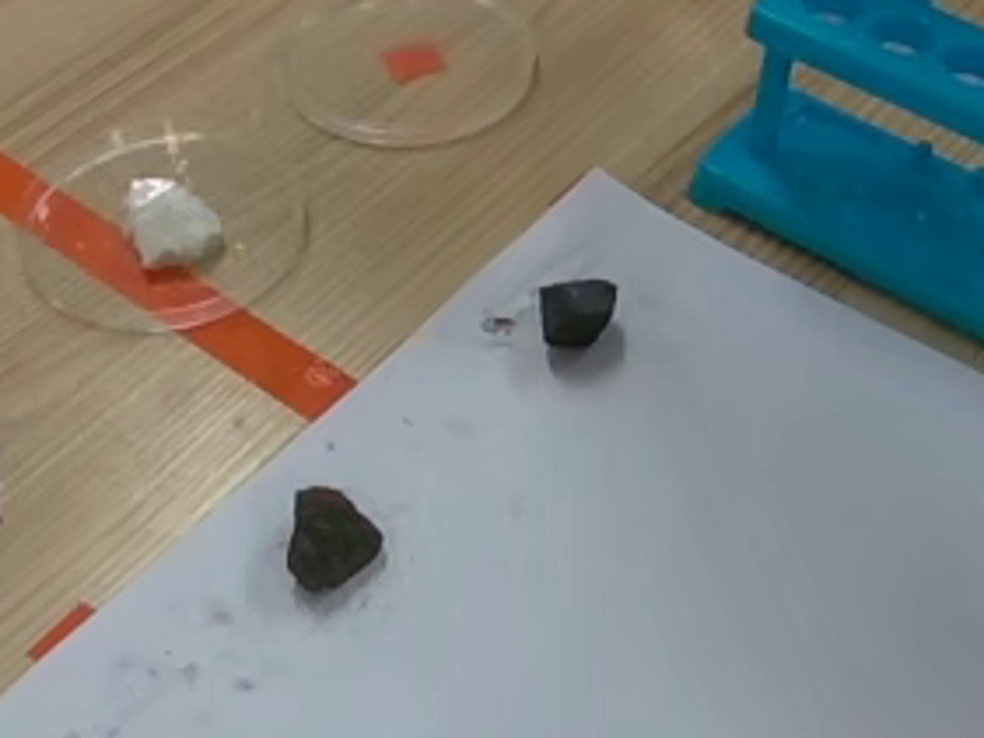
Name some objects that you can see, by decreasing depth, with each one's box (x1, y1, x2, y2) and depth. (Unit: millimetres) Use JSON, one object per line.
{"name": "clear petri dish", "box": [18, 129, 308, 332], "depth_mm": 440}
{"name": "white chunk", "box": [123, 178, 224, 269], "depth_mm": 434}
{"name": "black rock", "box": [539, 280, 616, 350], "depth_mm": 400}
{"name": "black rock", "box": [287, 486, 385, 595], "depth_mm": 355}

